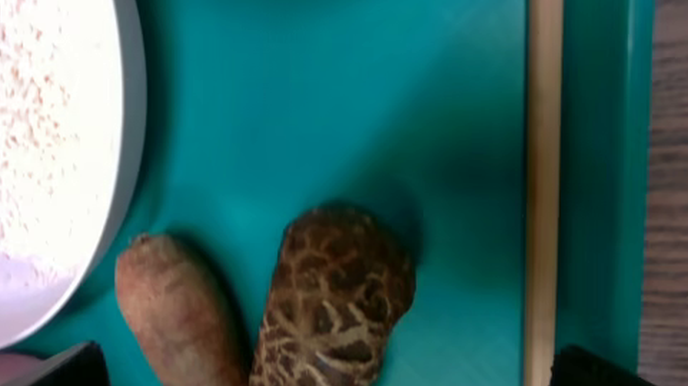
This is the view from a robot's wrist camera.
From the camera's view, compared with the teal tray at (x=336, y=52), is the carrot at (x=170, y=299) right or left?
Answer:
left
On screen, must the teal tray at (x=336, y=52) move down or up to reach the carrot?
Answer:
down
Would the fingertips move past the teal tray at (x=336, y=52) with the gripper advancing 0.08 meters? Reply YES or NO.
Answer:
YES
Would the fingertips overshoot the carrot if the gripper advanced 0.01 meters? Reply YES or NO.
Answer:
NO
